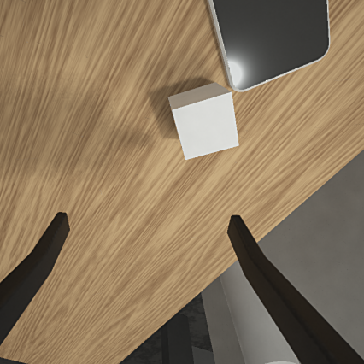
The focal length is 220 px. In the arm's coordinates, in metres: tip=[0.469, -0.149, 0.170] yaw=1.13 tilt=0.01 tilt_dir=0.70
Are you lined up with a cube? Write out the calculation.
Cube: at (204, 120)
Going straight down, the gripper lands at: (149, 141)
Gap right in the picture ≈ 0.038 m
Gap up in the picture ≈ 0.034 m
Picture right, in the arm's axes = (cos(yaw), sin(yaw)) = (cos(1.13), sin(1.13)) = (0.427, 0.904)
Picture up, in the arm's axes = (-sin(yaw), cos(yaw)) = (-0.904, 0.427)
Move = gap right × picture right + gap up × picture up = 0.038 × (0.427, 0.904) + 0.034 × (-0.904, 0.427) = (-0.015, 0.049) m
Goal = tip + move = (0.469, -0.149) + (-0.015, 0.049) = (0.454, -0.100) m
Length of the move = √((-0.015)² + 0.049²) = 0.051 m
Lined up (within 0.02 m)? 0.051 ≥ 0.02, so no
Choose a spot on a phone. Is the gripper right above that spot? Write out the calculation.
Phone: at (266, 13)
Going straight down, the gripper lands at: (149, 141)
Gap right in the picture ≈ 0.078 m
Gap up in the picture ≈ 0.100 m
Picture right, in the arm's axes = (cos(yaw), sin(yaw)) = (cos(1.13), sin(1.13)) = (0.427, 0.904)
Picture up, in the arm's axes = (-sin(yaw), cos(yaw)) = (-0.904, 0.427)
Move = gap right × picture right + gap up × picture up = 0.078 × (0.427, 0.904) + 0.100 × (-0.904, 0.427) = (-0.057, 0.113) m
Goal = tip + move = (0.469, -0.149) + (-0.057, 0.113) = (0.412, -0.036) m
Length of the move = √((-0.057)² + 0.113²) = 0.127 m
Lined up (within 0.02 m)? 0.127 ≥ 0.02, so no
